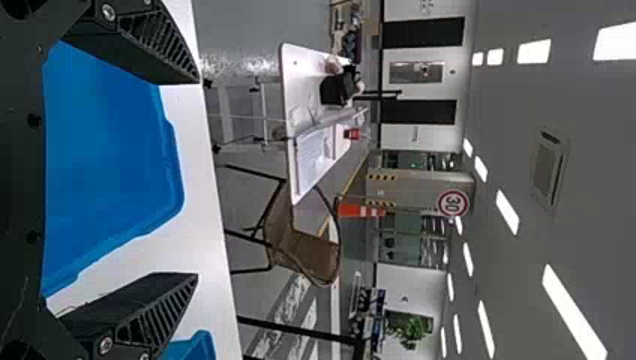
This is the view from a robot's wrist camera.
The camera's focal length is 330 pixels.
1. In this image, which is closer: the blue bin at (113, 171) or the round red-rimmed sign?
The blue bin.
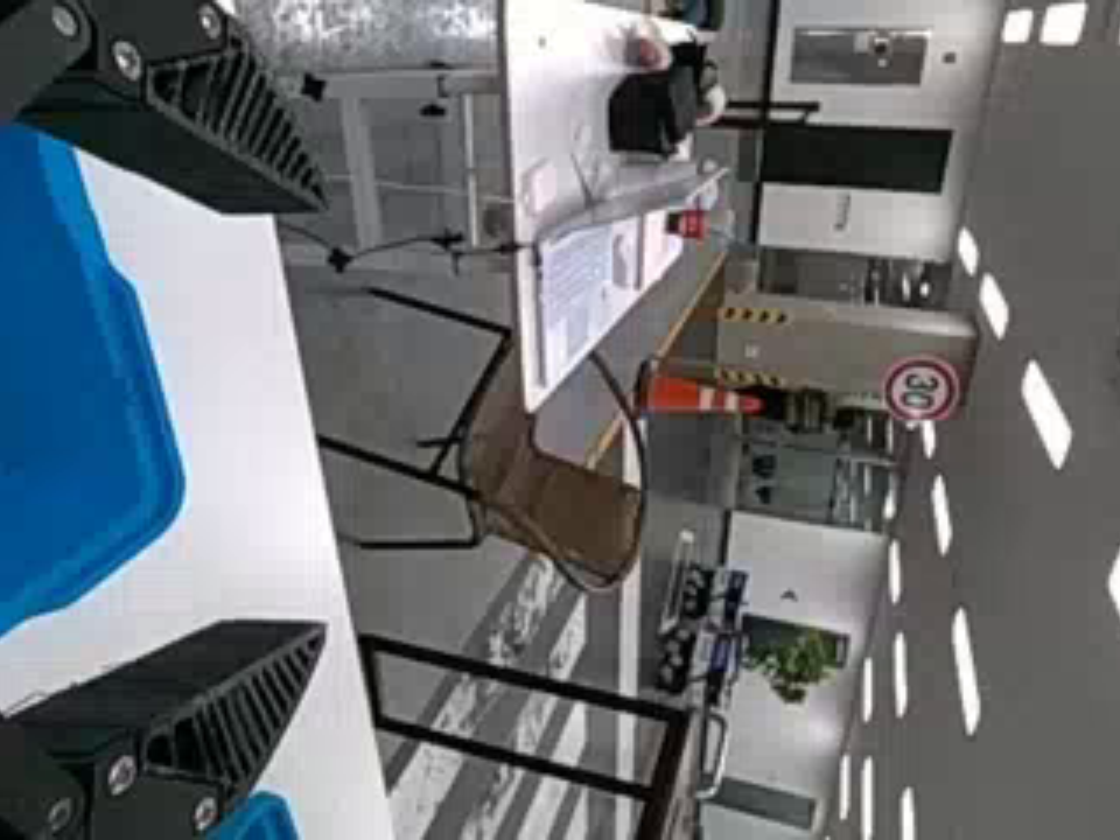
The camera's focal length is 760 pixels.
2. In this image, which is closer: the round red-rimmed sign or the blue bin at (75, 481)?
The blue bin.
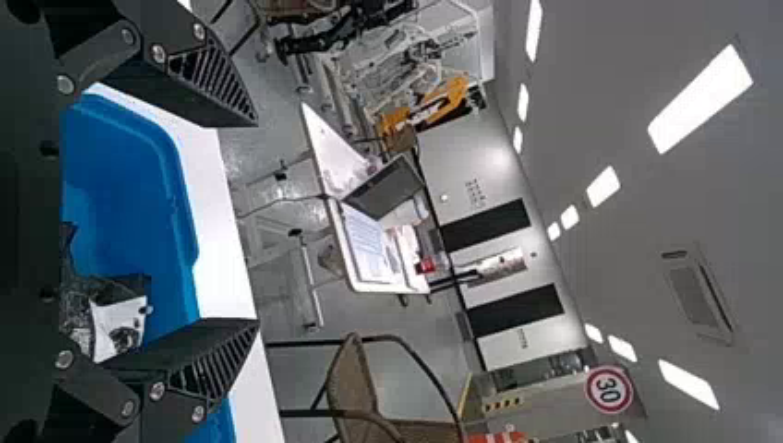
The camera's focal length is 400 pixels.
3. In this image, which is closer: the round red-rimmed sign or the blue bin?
The blue bin.
